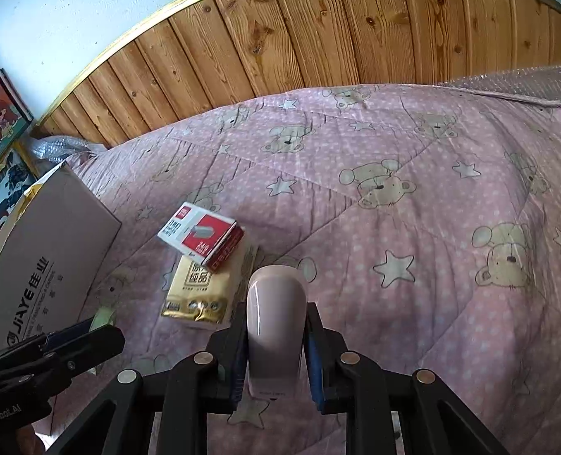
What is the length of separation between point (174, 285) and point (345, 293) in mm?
119

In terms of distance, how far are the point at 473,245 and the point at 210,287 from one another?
185 mm

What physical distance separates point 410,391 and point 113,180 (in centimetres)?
51.2

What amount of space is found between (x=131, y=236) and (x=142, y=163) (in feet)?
0.62

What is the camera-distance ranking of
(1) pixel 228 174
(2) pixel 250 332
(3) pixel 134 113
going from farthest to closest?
1. (3) pixel 134 113
2. (1) pixel 228 174
3. (2) pixel 250 332

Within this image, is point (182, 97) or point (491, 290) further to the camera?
point (182, 97)

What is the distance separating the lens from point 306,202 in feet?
0.70

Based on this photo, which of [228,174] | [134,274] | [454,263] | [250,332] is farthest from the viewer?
[228,174]

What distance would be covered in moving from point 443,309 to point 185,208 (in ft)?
0.66

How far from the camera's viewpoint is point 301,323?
9.5 centimetres

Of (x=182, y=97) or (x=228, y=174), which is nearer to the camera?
(x=228, y=174)

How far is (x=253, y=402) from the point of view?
126 millimetres

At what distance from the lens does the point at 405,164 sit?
0.698 feet

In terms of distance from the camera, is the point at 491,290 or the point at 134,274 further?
the point at 134,274

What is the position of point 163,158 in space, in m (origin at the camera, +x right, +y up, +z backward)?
(-0.186, 0.114, -0.369)

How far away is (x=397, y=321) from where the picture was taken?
0.438ft

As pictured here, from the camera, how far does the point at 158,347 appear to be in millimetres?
166

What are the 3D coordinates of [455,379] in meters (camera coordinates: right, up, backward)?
(0.100, -0.083, -0.099)

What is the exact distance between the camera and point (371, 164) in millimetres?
223

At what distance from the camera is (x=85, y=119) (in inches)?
19.27

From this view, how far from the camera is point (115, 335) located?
4.49 inches

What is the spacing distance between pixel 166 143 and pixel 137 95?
0.17 metres

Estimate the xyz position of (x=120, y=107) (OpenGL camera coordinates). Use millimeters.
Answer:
(-366, 287, -456)
